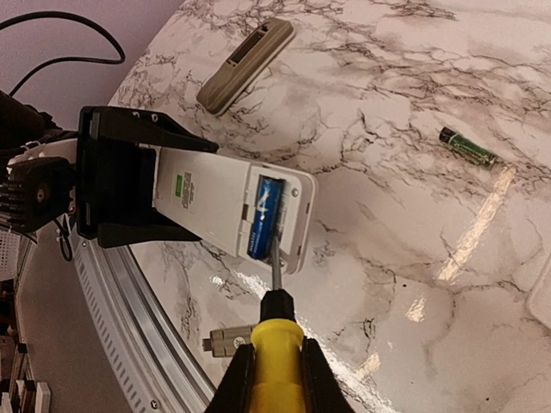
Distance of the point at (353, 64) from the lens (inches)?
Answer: 9 in
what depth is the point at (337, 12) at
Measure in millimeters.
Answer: 267 mm
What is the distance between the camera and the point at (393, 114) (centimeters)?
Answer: 20 cm
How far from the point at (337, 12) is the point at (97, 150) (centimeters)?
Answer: 27 cm
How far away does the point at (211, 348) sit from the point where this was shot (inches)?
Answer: 9 in
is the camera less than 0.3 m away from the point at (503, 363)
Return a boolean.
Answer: true
